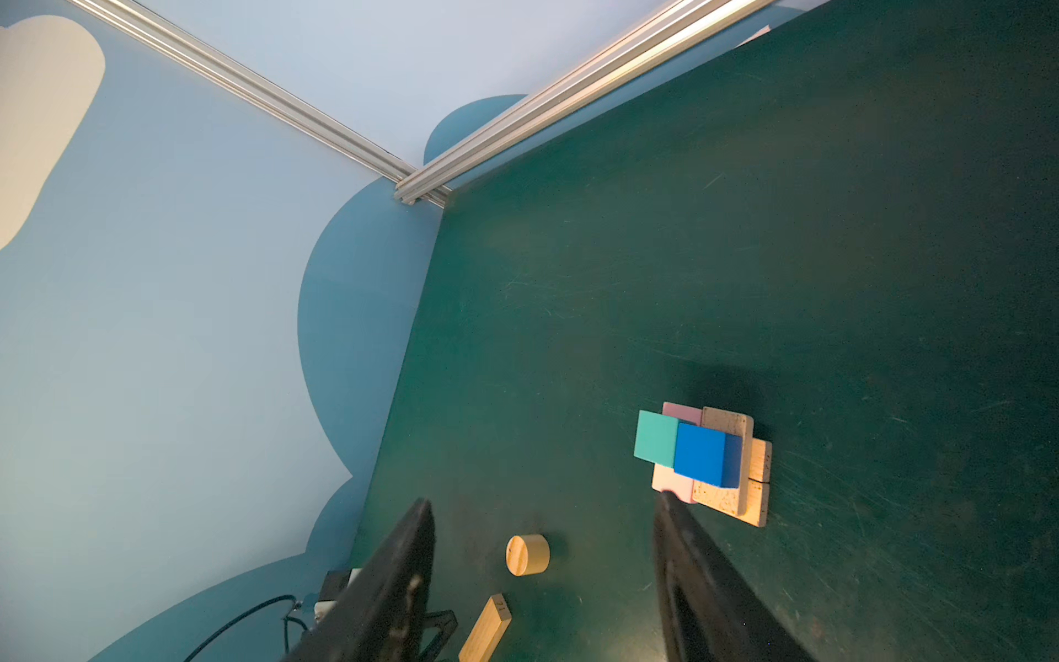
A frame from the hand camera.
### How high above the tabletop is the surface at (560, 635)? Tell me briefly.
Its height is 0 mm.

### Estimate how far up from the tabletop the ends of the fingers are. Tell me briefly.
I'd estimate 229 mm.

